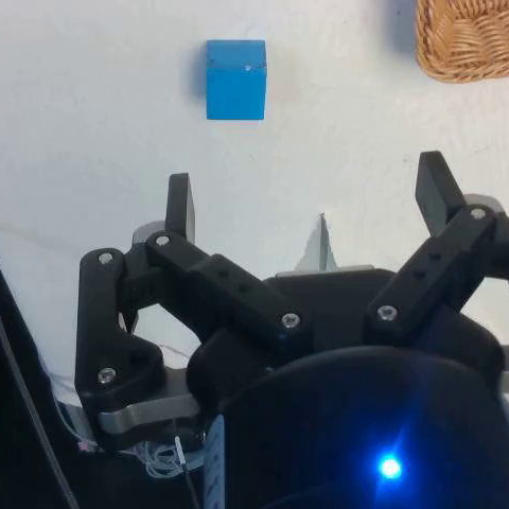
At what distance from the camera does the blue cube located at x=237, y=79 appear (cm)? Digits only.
52.8
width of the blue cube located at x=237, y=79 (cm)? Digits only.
4.9
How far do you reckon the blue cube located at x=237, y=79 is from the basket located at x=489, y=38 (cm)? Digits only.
20.3
